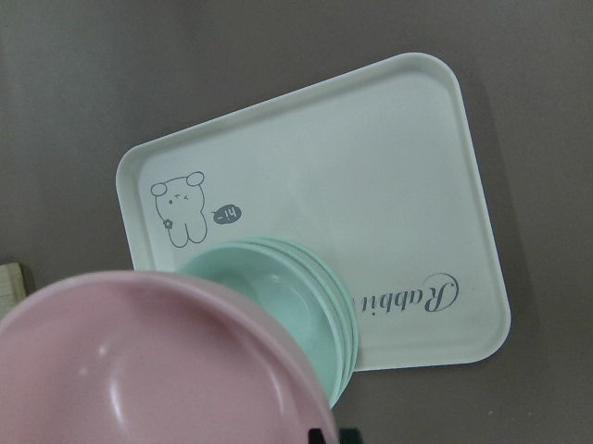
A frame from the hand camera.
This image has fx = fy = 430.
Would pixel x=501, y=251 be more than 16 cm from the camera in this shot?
Yes
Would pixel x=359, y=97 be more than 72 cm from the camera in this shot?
No
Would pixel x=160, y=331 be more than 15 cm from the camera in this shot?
Yes
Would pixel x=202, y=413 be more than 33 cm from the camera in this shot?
No
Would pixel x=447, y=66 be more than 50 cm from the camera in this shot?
No
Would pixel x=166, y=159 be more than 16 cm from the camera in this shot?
Yes
